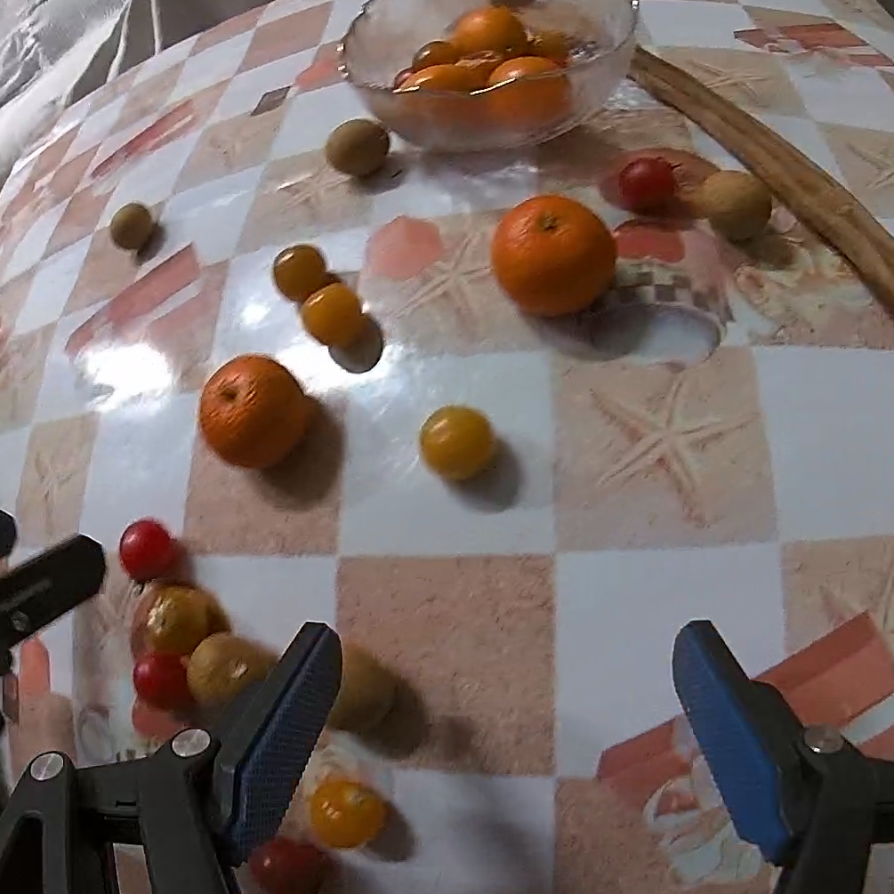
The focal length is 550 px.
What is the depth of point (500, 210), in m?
0.186
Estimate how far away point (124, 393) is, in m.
0.195
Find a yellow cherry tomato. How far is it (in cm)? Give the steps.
Position in the image: (456, 438)
Edges: (430, 415), (483, 468)
Apparent size = sqrt((483 - 430)**2 + (468 - 415)**2) = 75 px
Real size ~ 2.1 cm
Depth = focal length * real size / apparent size = 550 * 2.1 / 75 = 15.4 cm
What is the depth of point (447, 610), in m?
0.154
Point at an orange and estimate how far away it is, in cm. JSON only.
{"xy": [551, 253], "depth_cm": 14.5}
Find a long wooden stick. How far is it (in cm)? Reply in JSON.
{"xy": [886, 266], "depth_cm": 14.7}
